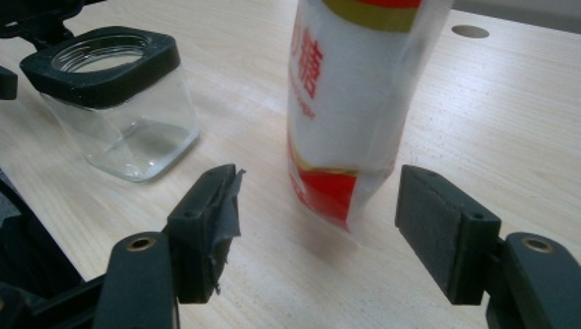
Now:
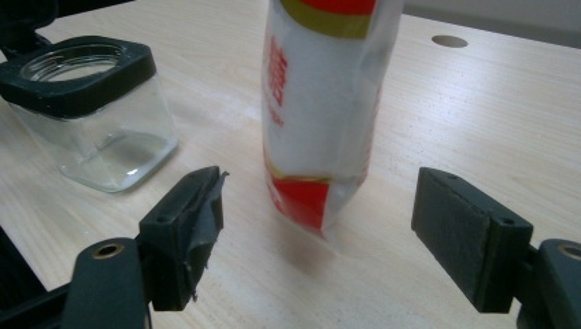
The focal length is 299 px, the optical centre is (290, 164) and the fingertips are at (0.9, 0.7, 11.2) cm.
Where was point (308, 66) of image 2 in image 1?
[345, 59]
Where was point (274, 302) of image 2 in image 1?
[298, 291]
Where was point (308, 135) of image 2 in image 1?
[340, 127]
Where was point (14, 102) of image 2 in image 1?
[46, 92]
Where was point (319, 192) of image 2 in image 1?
[346, 185]
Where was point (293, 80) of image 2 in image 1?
[328, 72]
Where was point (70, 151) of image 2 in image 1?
[96, 140]
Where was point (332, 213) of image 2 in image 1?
[358, 205]
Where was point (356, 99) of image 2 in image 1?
[394, 93]
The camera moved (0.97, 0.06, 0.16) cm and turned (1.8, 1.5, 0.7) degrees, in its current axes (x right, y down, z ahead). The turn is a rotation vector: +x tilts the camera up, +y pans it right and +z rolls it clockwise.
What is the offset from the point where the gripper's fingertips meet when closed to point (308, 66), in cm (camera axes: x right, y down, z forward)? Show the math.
Match in image 1: (345, 59)
Lens distortion: small
With the camera's turn undone = (345, 59) rotated by (-1.8, -1.5, -0.7) degrees = (335, 69)
Shift in x = 335 - 308 = 27 px
Pixels from centre = 335 - 290 = 45 px
Depth = (focal length × move right - pixels from centre × move ahead) / shift = (299 × 0.97 - 45 × 0.16) / 27 = (290.03 - 7.2) / 27 = 282.83 / 27 = 10.5 cm
Right of the camera = (x - centre x) × depth / focal length = (308 - 290) × 10.5 / 299 = 0.6 cm
Down from the camera = (y - centre y) × depth / focal length = (66 - 164) × 10.5 / 299 = -3.4 cm
Offset = (right, down, depth) - fingertips = (0.6, -3.4, 10.5) - (0.9, 0.7, 11.2) = (-0.3, -4.1, -0.7) cm
Between the fingers? no
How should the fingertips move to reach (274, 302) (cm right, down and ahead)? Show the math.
Match in image 1: (298, 291)
Lens distortion: small
With the camera's turn undone = (298, 291) rotated by (-1.8, -1.5, -0.7) degrees = (292, 302)
Shift in x = 292 - 274 = 18 px
Pixels from centre = 292 - 290 = 2 px
Depth = (focal length × move right - pixels from centre × move ahead) / shift = (299 × 0.97 - 2 × 0.16) / 18 = (290.03 - 0.32) / 18 = 289.71 / 18 = 16.1 cm
Right of the camera = (x - centre x) × depth / focal length = (274 - 290) × 16.1 / 299 = -0.9 cm
Down from the camera = (y - centre y) × depth / focal length = (302 - 164) × 16.1 / 299 = 7.4 cm
Offset = (right, down, depth) - fingertips = (-0.9, 7.4, 16.1) - (0.9, 0.7, 11.2) = (-1.8, 6.7, 4.9) cm
Between the fingers? no
